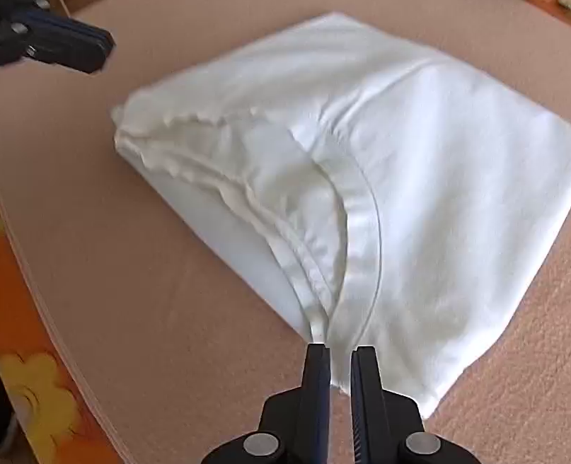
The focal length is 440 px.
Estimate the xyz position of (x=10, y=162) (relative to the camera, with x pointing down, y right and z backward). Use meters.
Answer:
(-0.051, -0.199, -0.266)

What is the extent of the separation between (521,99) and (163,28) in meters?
0.294

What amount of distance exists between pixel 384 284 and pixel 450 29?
27.2 cm

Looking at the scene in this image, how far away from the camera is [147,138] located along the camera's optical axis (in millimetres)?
245

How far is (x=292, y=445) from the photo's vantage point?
0.076 metres

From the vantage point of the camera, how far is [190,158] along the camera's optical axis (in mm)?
229

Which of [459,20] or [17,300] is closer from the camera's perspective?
[17,300]

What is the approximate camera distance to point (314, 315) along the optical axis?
181 mm

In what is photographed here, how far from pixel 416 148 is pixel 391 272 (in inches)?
2.93

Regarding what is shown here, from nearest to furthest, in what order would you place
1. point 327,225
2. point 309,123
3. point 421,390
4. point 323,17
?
point 421,390 → point 327,225 → point 309,123 → point 323,17

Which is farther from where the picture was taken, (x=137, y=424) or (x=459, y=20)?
(x=459, y=20)

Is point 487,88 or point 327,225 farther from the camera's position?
point 487,88

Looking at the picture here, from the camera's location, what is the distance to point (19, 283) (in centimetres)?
21.7

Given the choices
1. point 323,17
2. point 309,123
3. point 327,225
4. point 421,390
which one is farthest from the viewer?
point 323,17

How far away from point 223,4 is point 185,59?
9.6 centimetres

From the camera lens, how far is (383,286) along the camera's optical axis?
0.180m

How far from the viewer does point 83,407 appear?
176 millimetres

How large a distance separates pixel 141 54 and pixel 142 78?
34 millimetres

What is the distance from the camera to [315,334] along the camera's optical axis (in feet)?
0.587

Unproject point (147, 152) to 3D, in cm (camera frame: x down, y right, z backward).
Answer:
(-4.6, -8.0, -23.9)

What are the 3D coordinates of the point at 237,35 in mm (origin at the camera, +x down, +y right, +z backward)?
(-158, -42, -327)

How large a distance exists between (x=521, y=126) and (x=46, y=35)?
10.24 inches

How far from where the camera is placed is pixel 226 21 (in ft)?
1.124
